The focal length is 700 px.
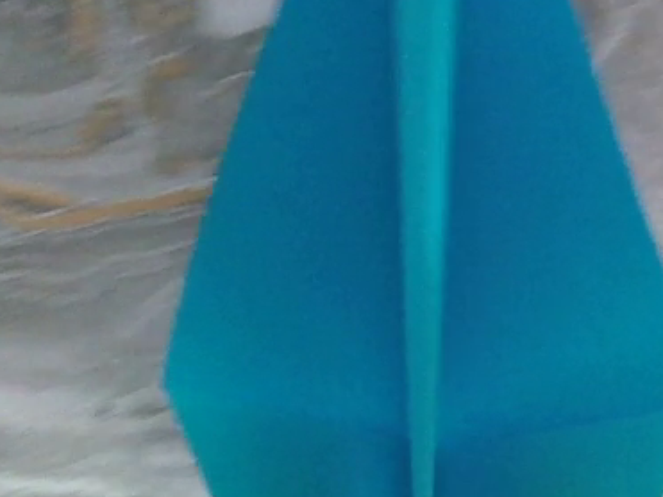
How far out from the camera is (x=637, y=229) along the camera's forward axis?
0.124 metres

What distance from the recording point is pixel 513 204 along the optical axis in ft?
0.385

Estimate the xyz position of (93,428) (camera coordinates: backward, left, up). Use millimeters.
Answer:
(-121, 40, -30)

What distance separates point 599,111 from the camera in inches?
4.87

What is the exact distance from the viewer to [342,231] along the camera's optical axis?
113mm

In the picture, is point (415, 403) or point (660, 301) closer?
point (415, 403)

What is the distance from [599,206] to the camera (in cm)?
12.2

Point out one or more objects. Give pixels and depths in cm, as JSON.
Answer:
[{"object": "paper plane", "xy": [426, 279], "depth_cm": 11.1}]

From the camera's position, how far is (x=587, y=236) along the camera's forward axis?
0.120 meters

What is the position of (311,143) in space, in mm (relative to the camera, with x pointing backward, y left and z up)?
(-117, 3, 17)

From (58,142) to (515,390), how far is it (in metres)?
0.084

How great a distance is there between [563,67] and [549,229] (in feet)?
0.097

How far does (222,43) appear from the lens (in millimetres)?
119

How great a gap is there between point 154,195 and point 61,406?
1.51 inches

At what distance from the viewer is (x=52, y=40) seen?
117 mm
